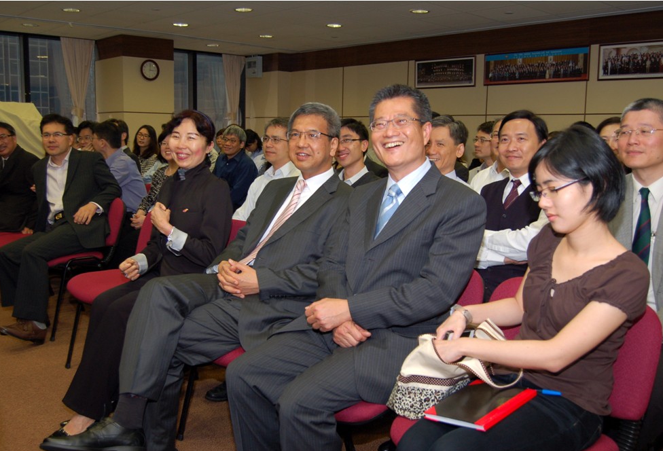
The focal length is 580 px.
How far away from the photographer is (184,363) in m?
2.47

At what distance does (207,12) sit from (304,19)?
1.45m

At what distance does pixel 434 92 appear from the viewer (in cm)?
1054

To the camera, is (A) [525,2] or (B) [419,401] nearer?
(B) [419,401]

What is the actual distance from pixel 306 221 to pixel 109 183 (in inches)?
89.3

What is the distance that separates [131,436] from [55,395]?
102cm

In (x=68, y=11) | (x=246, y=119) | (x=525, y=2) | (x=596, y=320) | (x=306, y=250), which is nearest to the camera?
(x=596, y=320)

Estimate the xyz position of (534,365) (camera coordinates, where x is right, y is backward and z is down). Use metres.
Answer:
(0.54, -1.56, 0.38)

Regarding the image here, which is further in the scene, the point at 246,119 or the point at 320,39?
the point at 246,119

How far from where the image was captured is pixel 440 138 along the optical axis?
3691 mm

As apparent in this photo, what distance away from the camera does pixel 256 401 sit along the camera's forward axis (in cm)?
210

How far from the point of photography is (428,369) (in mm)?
1692

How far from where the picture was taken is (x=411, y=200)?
214 cm

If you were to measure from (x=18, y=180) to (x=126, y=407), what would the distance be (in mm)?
3305

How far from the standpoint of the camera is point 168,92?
1155 centimetres

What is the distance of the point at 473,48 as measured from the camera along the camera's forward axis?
9835mm

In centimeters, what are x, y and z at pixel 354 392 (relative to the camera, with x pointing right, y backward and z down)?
(8, -192, 55)

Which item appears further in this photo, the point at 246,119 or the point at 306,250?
the point at 246,119

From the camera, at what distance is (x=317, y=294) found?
231 centimetres

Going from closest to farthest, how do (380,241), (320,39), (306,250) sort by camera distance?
(380,241)
(306,250)
(320,39)

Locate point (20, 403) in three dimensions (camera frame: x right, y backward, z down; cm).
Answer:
(-159, -298, 91)

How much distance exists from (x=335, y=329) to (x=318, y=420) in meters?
0.35

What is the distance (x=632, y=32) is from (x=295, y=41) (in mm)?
5787
